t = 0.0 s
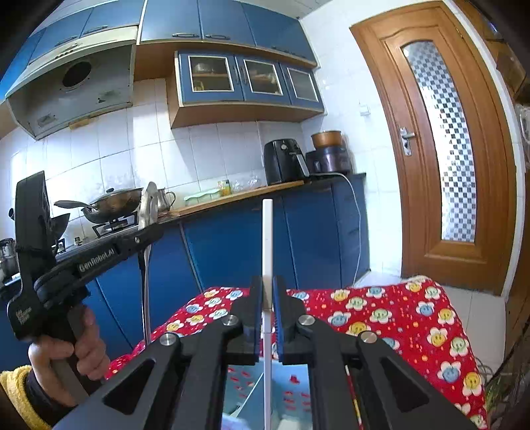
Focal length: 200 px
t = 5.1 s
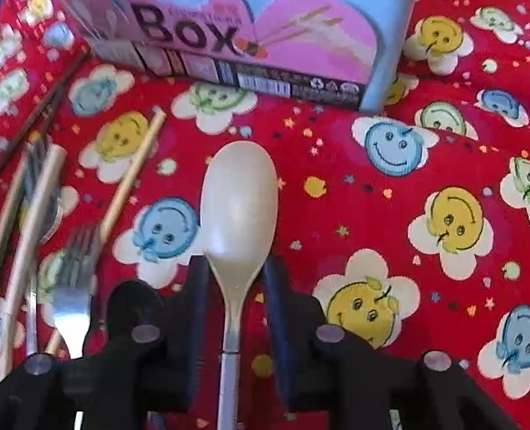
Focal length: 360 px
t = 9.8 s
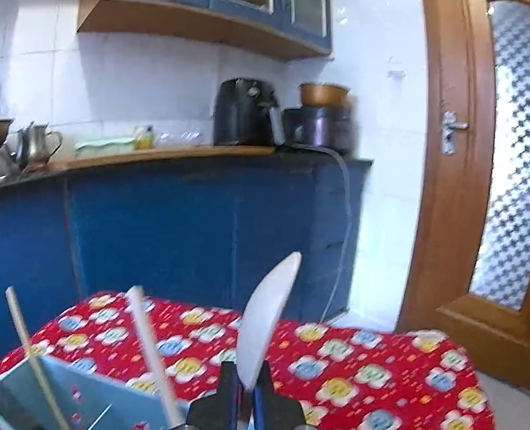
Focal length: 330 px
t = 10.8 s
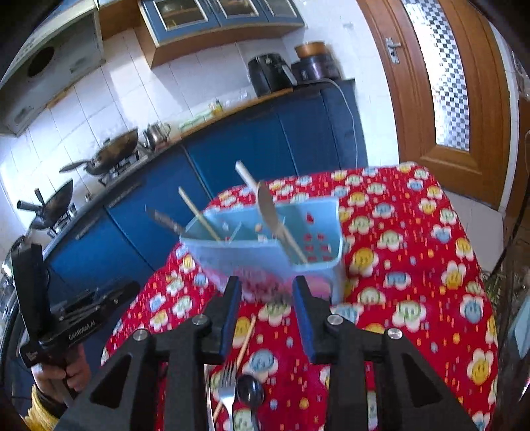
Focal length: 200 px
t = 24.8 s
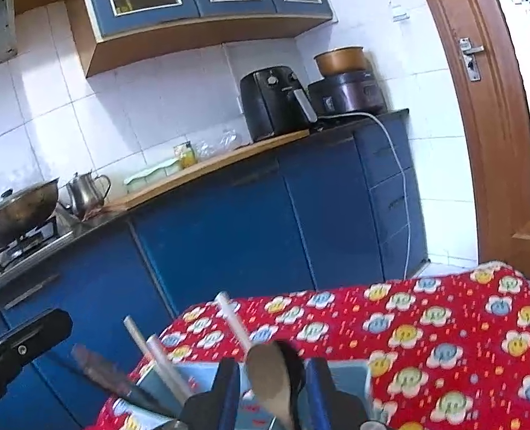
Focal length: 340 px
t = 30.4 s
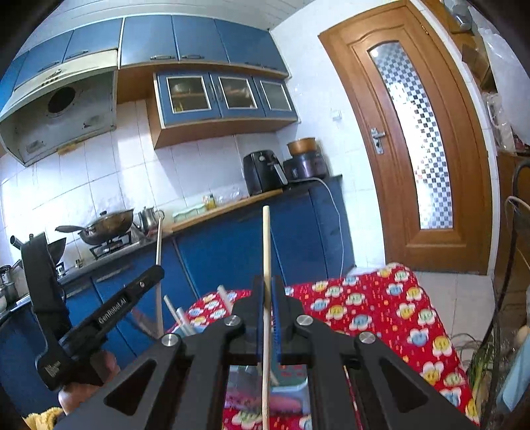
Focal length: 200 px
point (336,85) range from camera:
115.1 cm
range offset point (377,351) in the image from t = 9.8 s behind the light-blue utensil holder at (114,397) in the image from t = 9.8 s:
20.2 cm
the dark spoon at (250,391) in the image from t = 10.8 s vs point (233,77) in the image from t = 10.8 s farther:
point (233,77) in the image from t = 10.8 s
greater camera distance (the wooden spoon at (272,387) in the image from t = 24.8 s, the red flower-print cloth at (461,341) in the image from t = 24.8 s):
the red flower-print cloth
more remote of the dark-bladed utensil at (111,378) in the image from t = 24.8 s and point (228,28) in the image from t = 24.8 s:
point (228,28) in the image from t = 24.8 s
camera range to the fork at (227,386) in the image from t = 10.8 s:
17.2 cm
